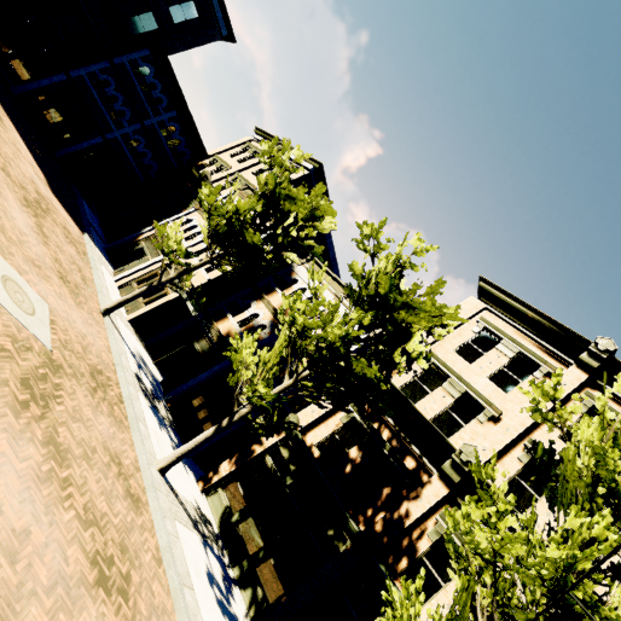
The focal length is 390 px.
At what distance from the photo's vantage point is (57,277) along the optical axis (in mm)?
12979

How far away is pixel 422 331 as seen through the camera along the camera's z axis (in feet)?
35.5

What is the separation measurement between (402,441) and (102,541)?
991 centimetres

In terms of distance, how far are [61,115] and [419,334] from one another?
1203 inches

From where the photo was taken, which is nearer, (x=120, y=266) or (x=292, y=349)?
(x=292, y=349)

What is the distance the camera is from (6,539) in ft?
16.6

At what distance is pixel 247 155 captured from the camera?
32432 mm

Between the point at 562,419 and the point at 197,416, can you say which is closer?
the point at 562,419

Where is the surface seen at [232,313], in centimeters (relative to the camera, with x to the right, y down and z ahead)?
(-392, 17, 2038)

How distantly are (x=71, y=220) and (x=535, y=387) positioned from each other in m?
22.0

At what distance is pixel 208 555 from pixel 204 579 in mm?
1297

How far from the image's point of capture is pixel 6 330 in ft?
26.2

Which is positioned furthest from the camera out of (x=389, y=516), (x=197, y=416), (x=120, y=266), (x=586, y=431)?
(x=120, y=266)

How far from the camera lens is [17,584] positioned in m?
4.82

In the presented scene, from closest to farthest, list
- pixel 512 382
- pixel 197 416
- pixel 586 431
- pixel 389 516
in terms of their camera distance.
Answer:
pixel 586 431, pixel 389 516, pixel 512 382, pixel 197 416

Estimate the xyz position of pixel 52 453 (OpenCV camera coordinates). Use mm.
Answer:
(-4423, 2487, 7057)

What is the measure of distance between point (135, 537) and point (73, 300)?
817cm

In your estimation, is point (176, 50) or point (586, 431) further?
point (176, 50)

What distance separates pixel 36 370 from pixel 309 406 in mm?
9604

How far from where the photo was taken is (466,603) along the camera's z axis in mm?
6846

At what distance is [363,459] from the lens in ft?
45.3

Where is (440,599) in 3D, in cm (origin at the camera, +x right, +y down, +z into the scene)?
(365, 805, 1049)

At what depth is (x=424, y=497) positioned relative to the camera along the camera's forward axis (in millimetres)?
12198
